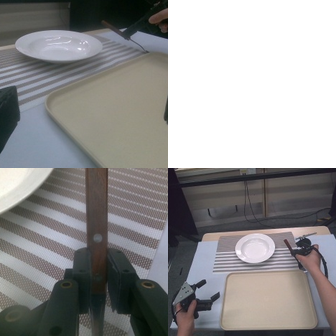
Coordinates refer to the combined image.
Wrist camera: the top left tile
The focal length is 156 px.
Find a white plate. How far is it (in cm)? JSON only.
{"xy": [58, 44], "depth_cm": 44.6}
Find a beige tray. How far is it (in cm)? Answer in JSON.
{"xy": [138, 100], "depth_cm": 26.4}
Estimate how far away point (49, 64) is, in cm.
35.8
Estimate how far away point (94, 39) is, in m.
0.428
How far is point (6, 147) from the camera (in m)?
0.180
